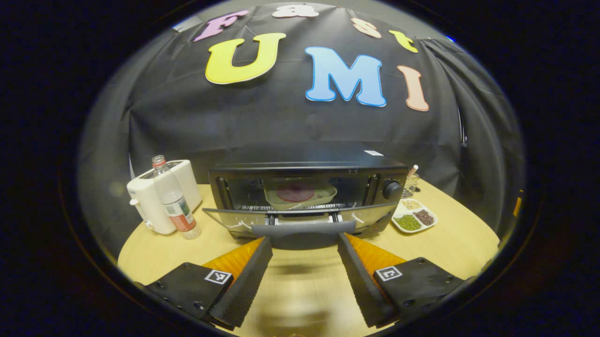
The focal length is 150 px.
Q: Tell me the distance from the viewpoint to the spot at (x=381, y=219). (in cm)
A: 26.4 centimetres.
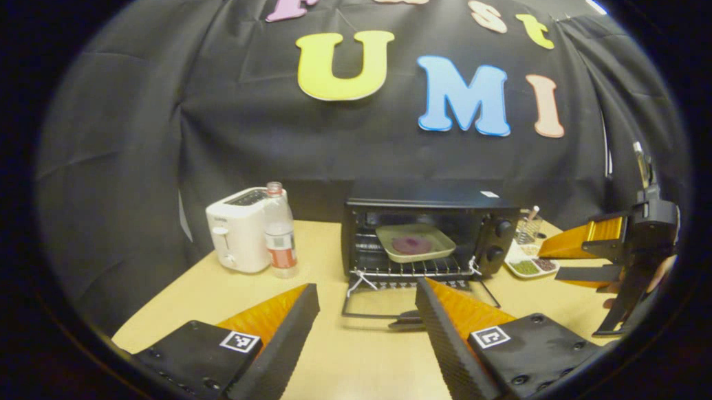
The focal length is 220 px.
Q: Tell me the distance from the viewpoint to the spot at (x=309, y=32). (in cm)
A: 58.5 centimetres.
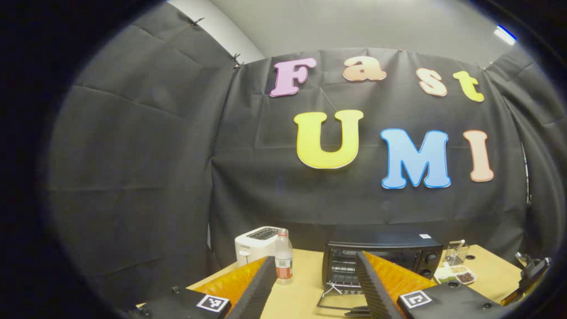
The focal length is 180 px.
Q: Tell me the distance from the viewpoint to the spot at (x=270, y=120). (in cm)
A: 102.0 centimetres.
